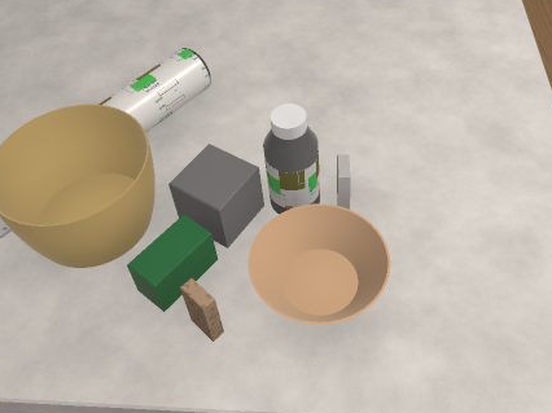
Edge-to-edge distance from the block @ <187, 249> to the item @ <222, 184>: 0.4 inches
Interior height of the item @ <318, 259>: 1.3 inches
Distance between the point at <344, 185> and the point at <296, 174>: 1.8 inches
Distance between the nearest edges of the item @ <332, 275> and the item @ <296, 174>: 0.5 inches
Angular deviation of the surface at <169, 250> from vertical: 90 degrees
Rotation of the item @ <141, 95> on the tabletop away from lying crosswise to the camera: 47 degrees
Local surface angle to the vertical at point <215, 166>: 90 degrees
